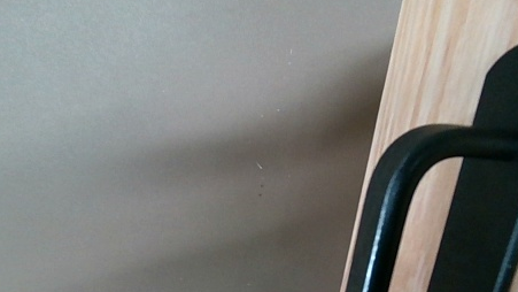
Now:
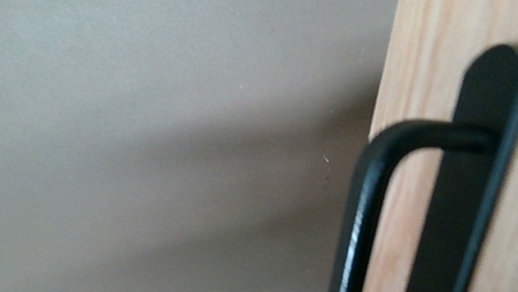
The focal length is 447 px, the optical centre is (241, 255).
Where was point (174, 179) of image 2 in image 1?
[99, 190]
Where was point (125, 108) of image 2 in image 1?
[41, 115]
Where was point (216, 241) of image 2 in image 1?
[149, 255]
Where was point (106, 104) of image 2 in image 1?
[20, 110]
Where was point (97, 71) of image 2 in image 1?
[7, 76]
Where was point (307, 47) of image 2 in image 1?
[233, 49]
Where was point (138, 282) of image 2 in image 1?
out of view
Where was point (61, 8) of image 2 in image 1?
out of view
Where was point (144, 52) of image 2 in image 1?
[57, 55]
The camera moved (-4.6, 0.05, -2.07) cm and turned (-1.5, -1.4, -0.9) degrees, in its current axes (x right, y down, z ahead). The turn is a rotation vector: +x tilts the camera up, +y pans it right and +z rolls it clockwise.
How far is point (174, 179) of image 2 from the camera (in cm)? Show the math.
In image 1: (99, 190)
Lens distortion: small
Without the rotation = (99, 190) rotated by (1.5, 1.4, 0.9) degrees = (111, 176)
Shift in x = 111 − 174 = -63 px
Pixels from centre = 111 − 241 = -130 px
Depth = (focal length × move right − pixels from centre × move ahead) / shift = (447 × (-4.6) − (-130) × (-2.07)) / (-63) = (-2056.2 − 269.1) / (-63) = -2325.3 / (-63) = 36.9 cm
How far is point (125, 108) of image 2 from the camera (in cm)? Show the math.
In image 1: (41, 115)
Lens distortion: small
Without the rotation = (41, 115) rotated by (1.5, 1.4, 0.9) degrees = (55, 101)
Shift in x = 55 − 125 = -70 px
Pixels from centre = 55 − 241 = -186 px
Depth = (focal length × move right − pixels from centre × move ahead) / shift = (447 × (-4.6) − (-186) × (-2.07)) / (-70) = (-2056.2 − 385.02) / (-70) = -2441.22 / (-70) = 34.9 cm
